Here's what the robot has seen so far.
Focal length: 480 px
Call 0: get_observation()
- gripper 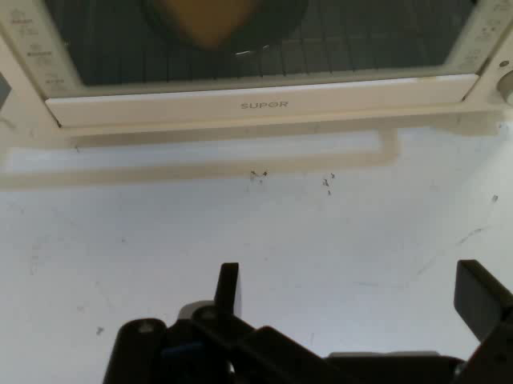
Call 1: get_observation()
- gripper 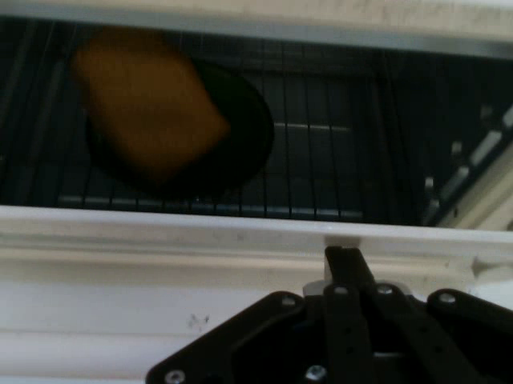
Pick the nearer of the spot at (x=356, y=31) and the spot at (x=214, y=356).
The spot at (x=214, y=356).
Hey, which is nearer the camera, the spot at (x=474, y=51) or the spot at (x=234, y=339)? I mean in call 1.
The spot at (x=234, y=339).
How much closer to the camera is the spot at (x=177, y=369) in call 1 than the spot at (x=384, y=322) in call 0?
31.0 centimetres.
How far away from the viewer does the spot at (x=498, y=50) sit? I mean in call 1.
23.0 centimetres.
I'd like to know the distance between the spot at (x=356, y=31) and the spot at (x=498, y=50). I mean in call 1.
7.0 centimetres.
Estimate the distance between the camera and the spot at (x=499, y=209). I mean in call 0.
46.0 centimetres.
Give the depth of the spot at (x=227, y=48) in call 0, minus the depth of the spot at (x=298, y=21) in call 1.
16.1 centimetres.
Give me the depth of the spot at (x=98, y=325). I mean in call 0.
41.6 centimetres.
